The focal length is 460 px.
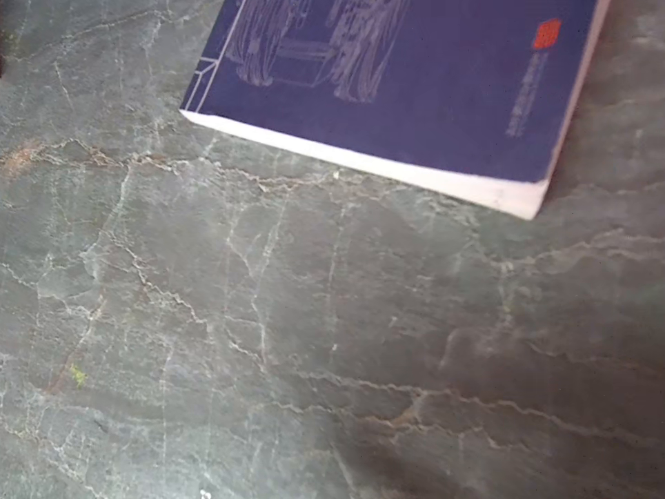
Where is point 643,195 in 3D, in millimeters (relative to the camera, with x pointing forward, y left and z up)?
(144, -89, 14)

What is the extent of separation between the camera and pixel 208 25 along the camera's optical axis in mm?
201

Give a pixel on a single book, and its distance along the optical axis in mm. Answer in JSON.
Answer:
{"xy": [417, 29], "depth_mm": 158}

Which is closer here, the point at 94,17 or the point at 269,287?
the point at 269,287

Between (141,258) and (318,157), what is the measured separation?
0.078 m

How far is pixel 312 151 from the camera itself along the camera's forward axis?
16.8 centimetres

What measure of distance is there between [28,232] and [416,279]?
0.167 metres

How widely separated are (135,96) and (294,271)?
0.107 metres

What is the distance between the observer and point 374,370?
0.147 metres

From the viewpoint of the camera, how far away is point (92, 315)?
17.6 centimetres

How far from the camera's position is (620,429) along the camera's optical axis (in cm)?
12.9

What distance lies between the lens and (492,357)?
141 millimetres

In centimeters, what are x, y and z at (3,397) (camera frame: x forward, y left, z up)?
(17.6, 13.5, -5.7)

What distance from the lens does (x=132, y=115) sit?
19.8 cm

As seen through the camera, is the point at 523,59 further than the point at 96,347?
No

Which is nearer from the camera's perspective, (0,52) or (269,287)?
(269,287)

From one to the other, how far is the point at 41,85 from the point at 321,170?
0.492 ft

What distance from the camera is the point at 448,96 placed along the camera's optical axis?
0.482 ft
